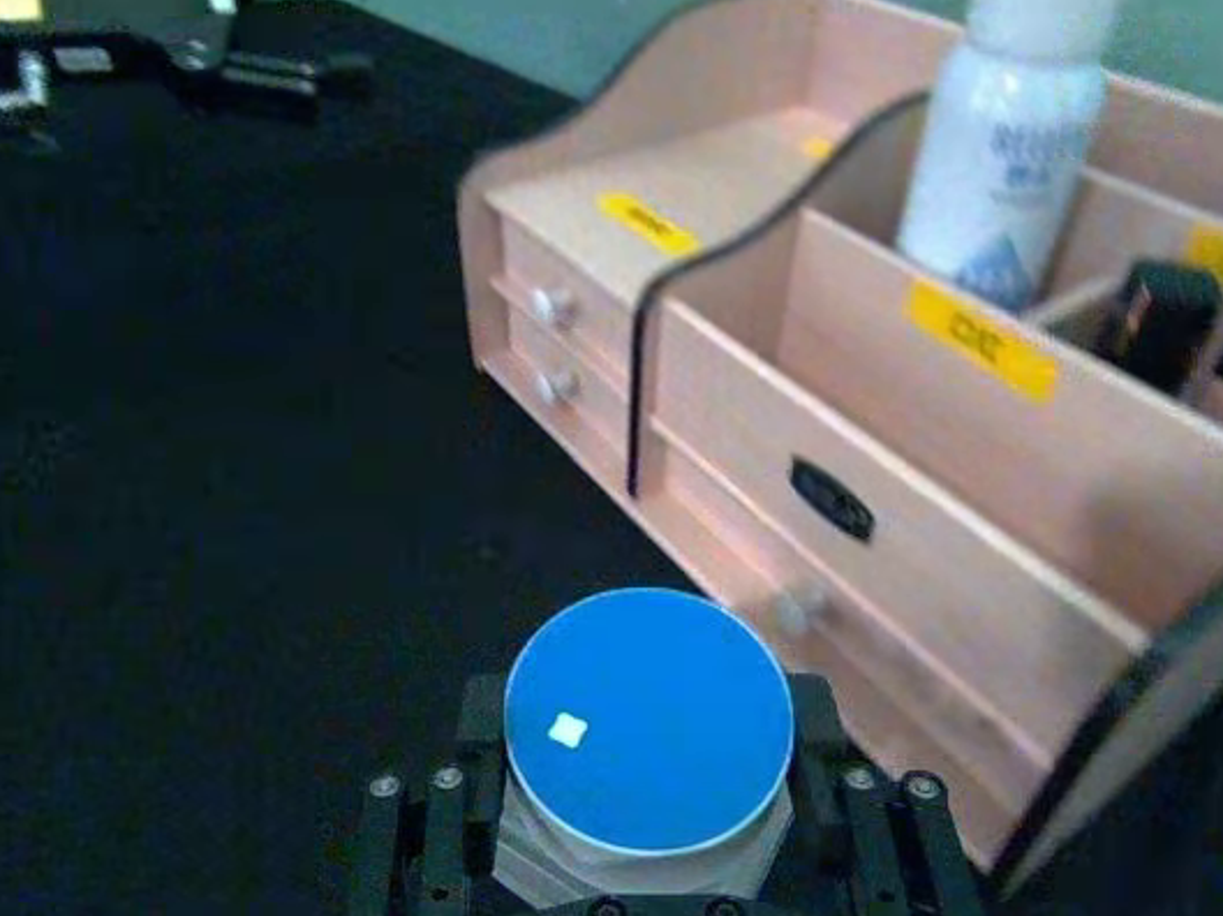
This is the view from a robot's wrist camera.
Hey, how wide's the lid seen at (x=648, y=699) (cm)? 4.5 cm
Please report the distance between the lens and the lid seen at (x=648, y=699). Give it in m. 0.148 m
